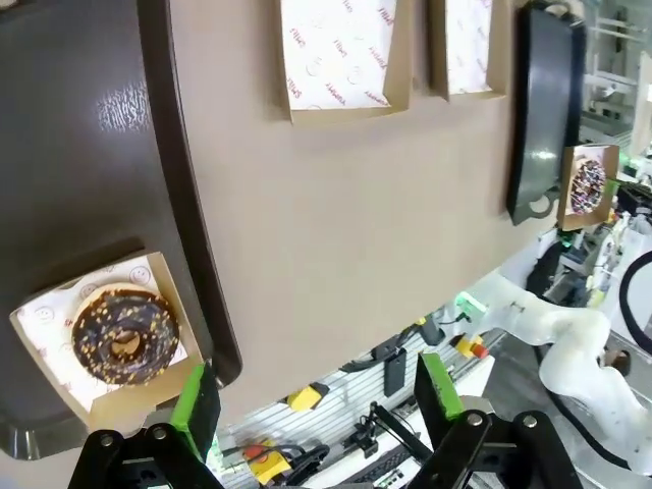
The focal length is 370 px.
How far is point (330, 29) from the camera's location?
28.2 centimetres

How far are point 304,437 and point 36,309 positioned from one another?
0.727 metres

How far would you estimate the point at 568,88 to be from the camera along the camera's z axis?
0.575 metres

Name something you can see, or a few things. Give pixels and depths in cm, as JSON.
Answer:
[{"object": "boxed chocolate donut", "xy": [125, 337], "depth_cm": 25.5}]

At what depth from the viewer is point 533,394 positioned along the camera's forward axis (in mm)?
3127

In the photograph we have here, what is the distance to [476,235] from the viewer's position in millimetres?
557

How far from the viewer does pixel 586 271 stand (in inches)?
73.10

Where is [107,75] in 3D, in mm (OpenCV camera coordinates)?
(-149, -119, 202)

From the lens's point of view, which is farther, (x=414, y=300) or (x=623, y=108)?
(x=623, y=108)

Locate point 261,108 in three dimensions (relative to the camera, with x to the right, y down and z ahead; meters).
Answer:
(-0.052, -0.115, 0.283)

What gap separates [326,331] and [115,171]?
0.993 ft

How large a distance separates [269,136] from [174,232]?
11.2cm

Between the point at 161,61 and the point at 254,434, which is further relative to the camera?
the point at 254,434

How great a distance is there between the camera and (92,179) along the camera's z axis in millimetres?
226

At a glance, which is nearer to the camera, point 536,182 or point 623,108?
point 536,182

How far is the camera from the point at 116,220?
24.8 centimetres

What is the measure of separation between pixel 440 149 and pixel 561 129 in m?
0.400

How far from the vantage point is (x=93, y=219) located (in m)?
0.237
